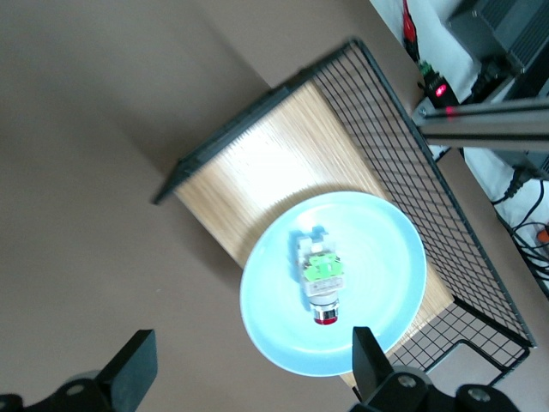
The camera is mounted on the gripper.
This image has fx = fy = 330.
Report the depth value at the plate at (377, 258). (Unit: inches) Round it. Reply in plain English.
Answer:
13 inches or so.
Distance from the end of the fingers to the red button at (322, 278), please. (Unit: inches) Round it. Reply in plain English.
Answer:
I'd put it at 5 inches.
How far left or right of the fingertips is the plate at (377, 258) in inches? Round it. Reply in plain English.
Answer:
Probably 4 inches to the right.
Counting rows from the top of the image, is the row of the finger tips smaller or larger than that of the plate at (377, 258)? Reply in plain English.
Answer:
The row number is larger for the finger tips.
